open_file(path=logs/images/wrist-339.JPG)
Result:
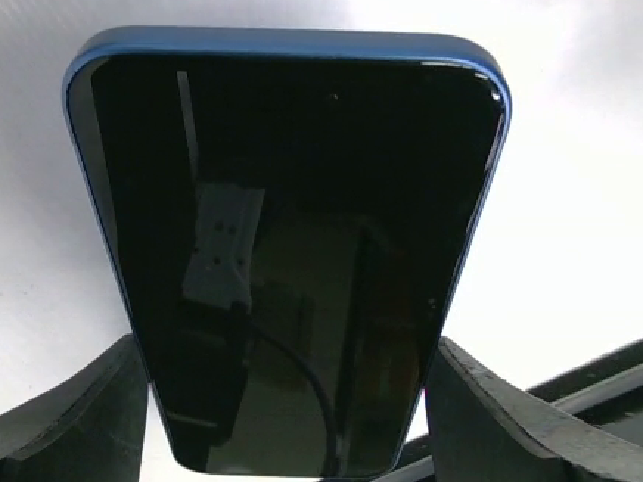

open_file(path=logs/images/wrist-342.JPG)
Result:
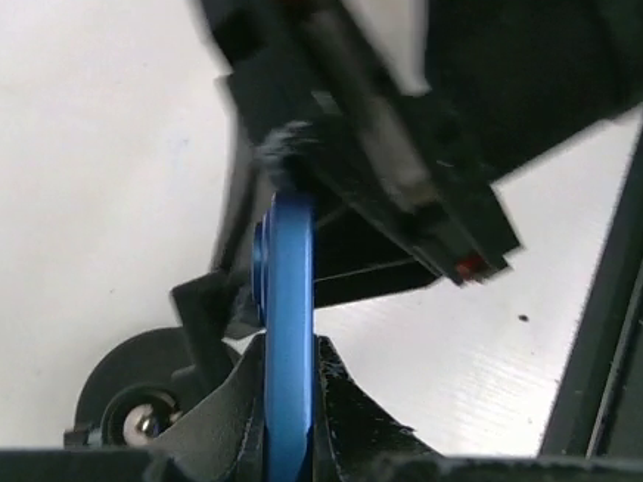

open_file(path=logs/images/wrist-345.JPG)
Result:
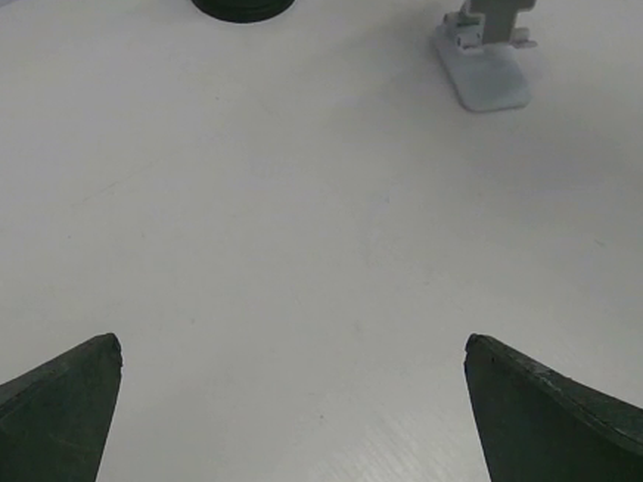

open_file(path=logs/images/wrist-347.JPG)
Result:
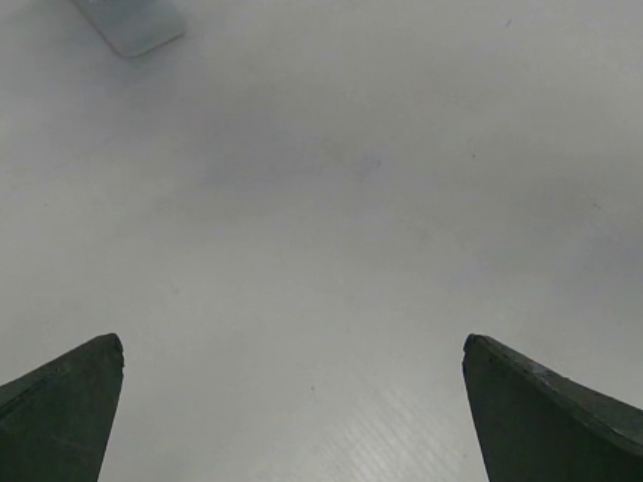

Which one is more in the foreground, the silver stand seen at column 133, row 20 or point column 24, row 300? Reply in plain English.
Point column 24, row 300, it seems.
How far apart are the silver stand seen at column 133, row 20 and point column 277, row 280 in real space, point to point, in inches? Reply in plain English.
~11.0 inches
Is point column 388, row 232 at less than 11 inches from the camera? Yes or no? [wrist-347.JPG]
No.
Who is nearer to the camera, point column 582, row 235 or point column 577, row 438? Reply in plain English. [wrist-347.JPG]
Point column 577, row 438, it seems.
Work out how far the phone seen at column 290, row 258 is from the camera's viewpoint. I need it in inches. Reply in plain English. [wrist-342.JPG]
Approximately 4.1 inches.
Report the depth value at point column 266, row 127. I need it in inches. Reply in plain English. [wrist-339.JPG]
It's 3.6 inches away.
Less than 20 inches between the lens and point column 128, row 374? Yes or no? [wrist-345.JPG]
Yes.
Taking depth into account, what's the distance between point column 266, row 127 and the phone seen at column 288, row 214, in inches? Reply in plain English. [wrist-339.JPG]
Around 0.7 inches, point to point.
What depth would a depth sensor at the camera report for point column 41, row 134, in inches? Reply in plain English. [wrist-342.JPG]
Its depth is about 15.8 inches.
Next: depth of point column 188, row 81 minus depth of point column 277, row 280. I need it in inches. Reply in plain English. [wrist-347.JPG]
Roughly 3.1 inches.
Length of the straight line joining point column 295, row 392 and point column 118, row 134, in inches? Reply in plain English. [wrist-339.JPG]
It's about 3.0 inches.
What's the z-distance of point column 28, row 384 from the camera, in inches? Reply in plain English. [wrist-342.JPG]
It's about 13.5 inches away.
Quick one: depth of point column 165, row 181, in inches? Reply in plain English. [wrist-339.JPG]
I'd say 3.9 inches.
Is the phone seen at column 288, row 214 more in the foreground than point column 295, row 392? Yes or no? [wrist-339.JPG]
Yes.
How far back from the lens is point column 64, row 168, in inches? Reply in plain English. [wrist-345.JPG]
Estimated at 18.5 inches.
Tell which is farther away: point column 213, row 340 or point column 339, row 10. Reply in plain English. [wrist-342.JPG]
Probably point column 213, row 340.
